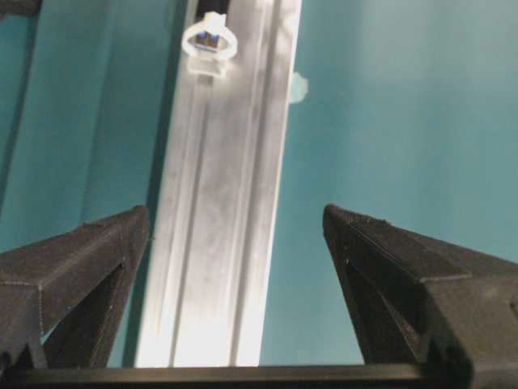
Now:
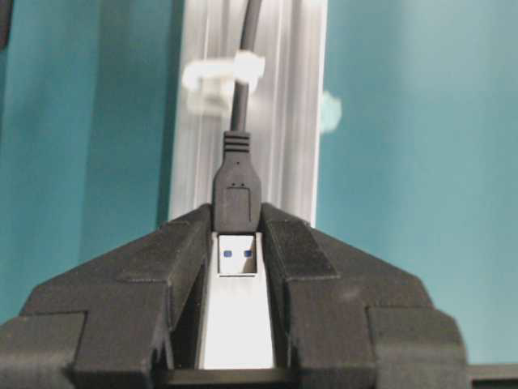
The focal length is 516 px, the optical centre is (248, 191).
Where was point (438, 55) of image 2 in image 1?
[386, 50]
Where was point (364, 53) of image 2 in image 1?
[329, 44]
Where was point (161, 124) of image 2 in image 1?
[162, 88]
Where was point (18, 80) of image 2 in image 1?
[46, 44]
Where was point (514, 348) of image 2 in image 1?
hidden
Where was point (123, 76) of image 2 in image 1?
[133, 47]
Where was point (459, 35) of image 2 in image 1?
[404, 36]
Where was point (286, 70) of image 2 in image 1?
[266, 48]
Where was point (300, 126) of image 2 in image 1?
[275, 92]
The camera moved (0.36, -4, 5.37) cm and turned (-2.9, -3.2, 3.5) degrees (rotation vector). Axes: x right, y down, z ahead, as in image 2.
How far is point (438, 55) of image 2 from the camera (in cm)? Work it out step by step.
Match in image 1: (386, 50)
Lens distortion: small
Corrected for the turn = (386, 50) rotated by (2.9, 3.2, -3.5) degrees = (410, 10)
Shift in y = 10 - 55 = -45 px
Pixels from centre = 10 - 191 = -181 px
Depth = (focal length * move down - pixels from centre * move ahead) / shift = (516 * (-4) - (-181) * 5.37) / (-45) = (-2064 - (-971.97)) / (-45) = -1092.03 / (-45) = 24.3 cm
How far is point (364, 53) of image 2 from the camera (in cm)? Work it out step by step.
Match in image 1: (329, 44)
Lens distortion: small
Corrected for the turn = (329, 44) rotated by (2.9, 3.2, -3.5) degrees = (350, 8)
Shift in y = 8 - 53 = -45 px
Pixels from centre = 8 - 191 = -183 px
Depth = (focal length * move down - pixels from centre * move ahead) / shift = (516 * (-4) - (-183) * 5.37) / (-45) = (-2064 - (-982.71)) / (-45) = -1081.29 / (-45) = 24.0 cm
